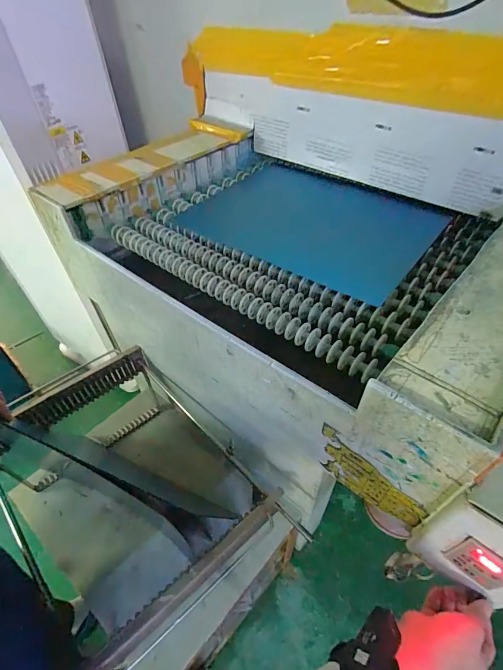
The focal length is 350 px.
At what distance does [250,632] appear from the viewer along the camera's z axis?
104.0 centimetres

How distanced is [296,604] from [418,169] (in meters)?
1.347

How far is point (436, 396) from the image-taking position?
0.383m

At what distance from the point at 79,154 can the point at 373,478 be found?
3.998 ft

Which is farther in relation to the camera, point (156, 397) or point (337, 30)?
point (156, 397)

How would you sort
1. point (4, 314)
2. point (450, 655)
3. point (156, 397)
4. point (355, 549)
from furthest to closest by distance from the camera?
1. point (4, 314)
2. point (355, 549)
3. point (156, 397)
4. point (450, 655)

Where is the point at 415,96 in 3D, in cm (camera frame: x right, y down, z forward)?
(32.6, -46.5, 74.4)

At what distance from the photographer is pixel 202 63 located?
106.1 centimetres

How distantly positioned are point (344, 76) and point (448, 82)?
22.3cm

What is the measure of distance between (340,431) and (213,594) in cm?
52.6

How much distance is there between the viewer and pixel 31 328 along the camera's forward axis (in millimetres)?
2299

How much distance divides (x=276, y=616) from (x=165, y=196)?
1.352 metres

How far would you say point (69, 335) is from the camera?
69.19 inches

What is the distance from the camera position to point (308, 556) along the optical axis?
3.947ft

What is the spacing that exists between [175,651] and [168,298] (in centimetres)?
68.6

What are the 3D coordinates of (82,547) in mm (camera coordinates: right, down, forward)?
(-403, 512, 769)

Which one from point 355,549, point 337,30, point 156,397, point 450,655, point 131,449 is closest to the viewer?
point 450,655

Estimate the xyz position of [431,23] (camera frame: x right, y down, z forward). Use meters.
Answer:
(0.320, -0.546, 0.681)

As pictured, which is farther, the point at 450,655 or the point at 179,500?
the point at 179,500

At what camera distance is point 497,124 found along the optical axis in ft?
2.218

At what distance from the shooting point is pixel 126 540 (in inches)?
30.83

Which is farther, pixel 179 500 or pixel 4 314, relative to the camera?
pixel 4 314

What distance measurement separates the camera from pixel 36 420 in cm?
81.4
